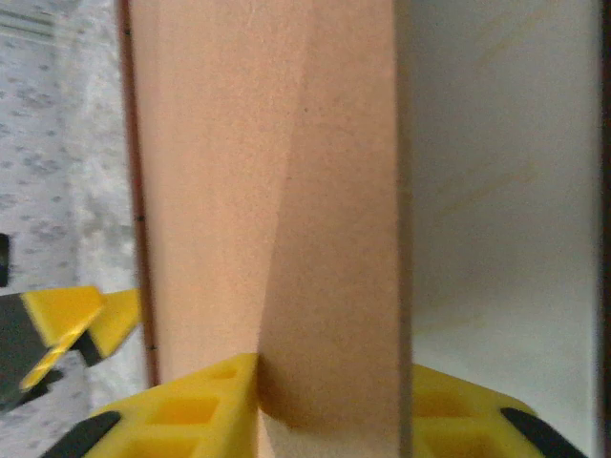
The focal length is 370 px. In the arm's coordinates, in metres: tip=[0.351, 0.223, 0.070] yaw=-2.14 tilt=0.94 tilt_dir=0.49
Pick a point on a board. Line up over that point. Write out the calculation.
Board: pixel (220, 172)
Where the gripper would land: (310, 370)
Gap right in the picture ≈ -0.038 m
Gap up in the picture ≈ 0.053 m
Picture right, in the arm's axes = (cos(yaw), sin(yaw)) = (cos(-2.14), sin(-2.14)) = (-0.539, -0.842)
Picture up, in the arm's axes = (-sin(yaw), cos(yaw)) = (0.842, -0.539)
Move = gap right × picture right + gap up × picture up = -0.038 × (-0.539, -0.842) + 0.053 × (0.842, -0.539) = (0.065, 0.003) m
Target = tip + move = (0.351, 0.223) + (0.065, 0.003) = (0.416, 0.226) m
Length of the move = √(0.065² + 0.003²) = 0.065 m
Lined up to begin with (within 0.02 m)? 0.065 ≥ 0.02, so no
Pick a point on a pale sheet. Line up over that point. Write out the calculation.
Pale sheet: pixel (506, 191)
Where the gripper would land: (310, 370)
Gap right in the picture ≈ 0.026 m
Gap up in the picture ≈ 0.045 m
Picture right, in the arm's axes = (cos(yaw), sin(yaw)) = (cos(-2.14), sin(-2.14)) = (-0.539, -0.842)
Picture up, in the arm's axes = (-sin(yaw), cos(yaw)) = (0.842, -0.539)
Move = gap right × picture right + gap up × picture up = 0.026 × (-0.539, -0.842) + 0.045 × (0.842, -0.539) = (0.024, -0.046) m
Target = tip + move = (0.351, 0.223) + (0.024, -0.046) = (0.375, 0.177) m
Length of the move = √(0.024² + (-0.046)²) = 0.052 m
Lined up to begin with (within 0.02 m)? 0.052 ≥ 0.02, so no
